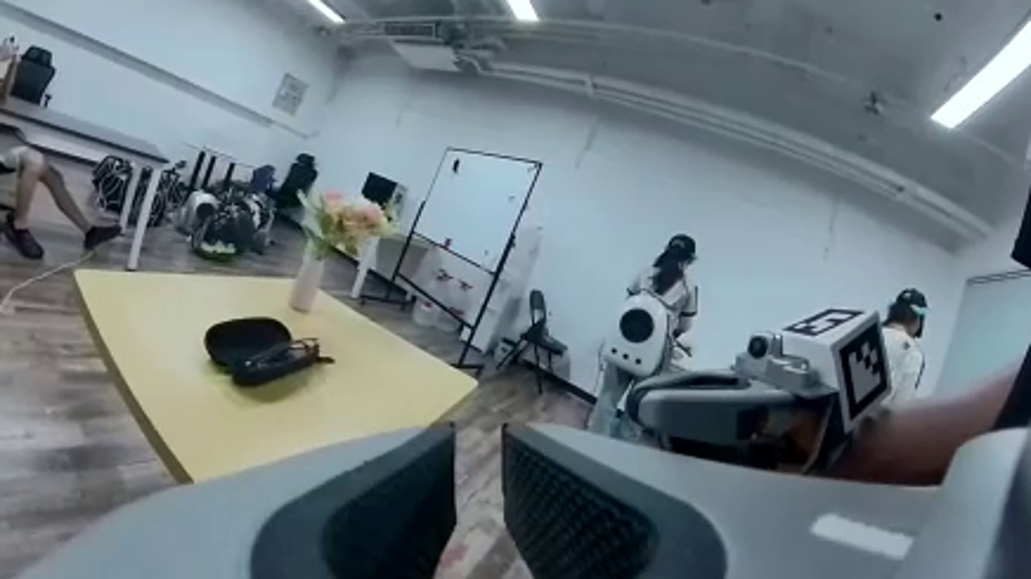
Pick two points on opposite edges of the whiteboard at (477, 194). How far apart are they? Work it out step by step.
Physical size ≈ 90.4 cm
Opposite edges: (453, 251), (495, 156)
Size in the image = √((495 − 453)² + (251 − 156)²) = 104 px
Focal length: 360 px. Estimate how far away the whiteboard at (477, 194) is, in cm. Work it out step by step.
Distance from the camera = focal length × physical size ÷ size in the image = 360 × 90.4 ÷ 104 = 312.9 cm
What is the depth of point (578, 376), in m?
3.299
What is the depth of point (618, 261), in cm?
331.4
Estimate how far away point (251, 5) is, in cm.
399.0
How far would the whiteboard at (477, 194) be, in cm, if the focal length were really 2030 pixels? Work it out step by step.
Distance from the camera = focal length × physical size ÷ size in the image = 2030 × 90.4 ÷ 104 = 1764.5 cm
